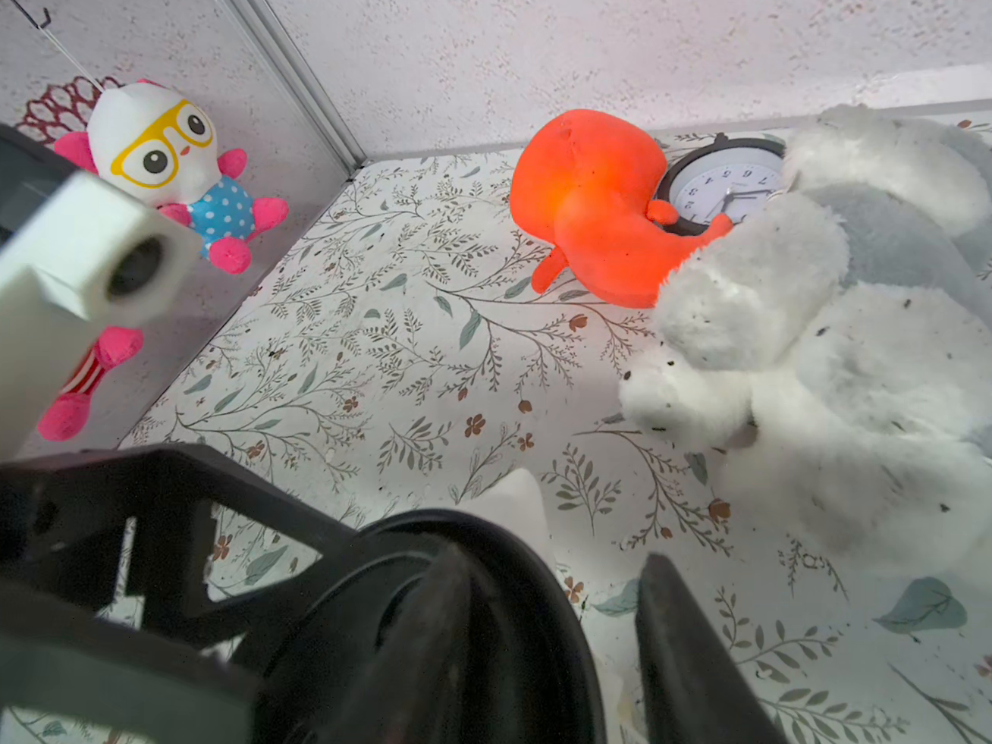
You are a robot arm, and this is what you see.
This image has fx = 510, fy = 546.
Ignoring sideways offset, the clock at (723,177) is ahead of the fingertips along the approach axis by 34 cm.
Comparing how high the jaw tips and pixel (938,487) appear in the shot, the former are lower.
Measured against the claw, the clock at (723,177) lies right.
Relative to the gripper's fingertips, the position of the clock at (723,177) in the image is higher.
